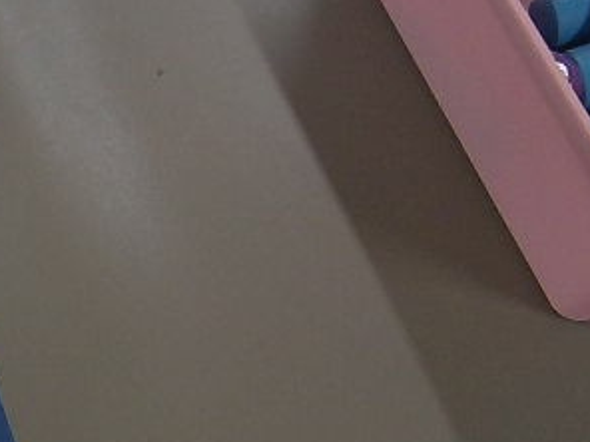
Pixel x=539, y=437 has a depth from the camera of 380 mm.
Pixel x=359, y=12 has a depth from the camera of 449 mm.
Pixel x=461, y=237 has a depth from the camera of 410 mm.
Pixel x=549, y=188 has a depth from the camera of 360 mm.
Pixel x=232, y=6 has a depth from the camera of 445 mm.
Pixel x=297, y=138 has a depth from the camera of 422 mm.
